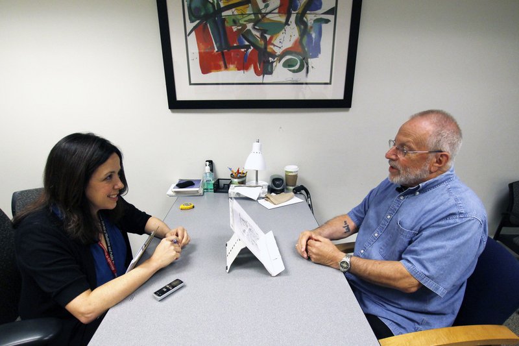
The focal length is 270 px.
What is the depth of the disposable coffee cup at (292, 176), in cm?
188.4
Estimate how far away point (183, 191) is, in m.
1.79
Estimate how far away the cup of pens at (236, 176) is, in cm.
189.6
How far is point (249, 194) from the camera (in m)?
1.75
